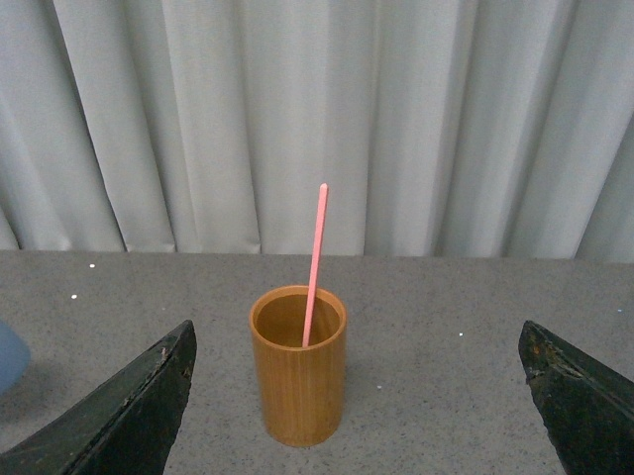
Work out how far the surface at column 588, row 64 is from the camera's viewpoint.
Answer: That's 53.0 cm.
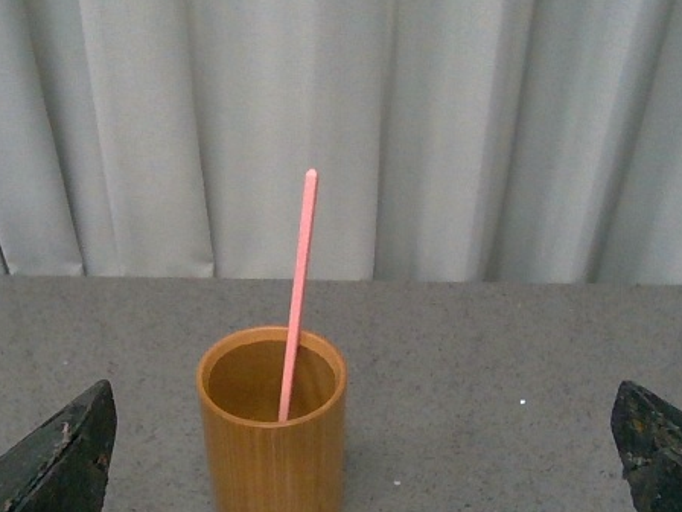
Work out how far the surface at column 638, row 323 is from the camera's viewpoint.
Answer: That's 60.7 cm.
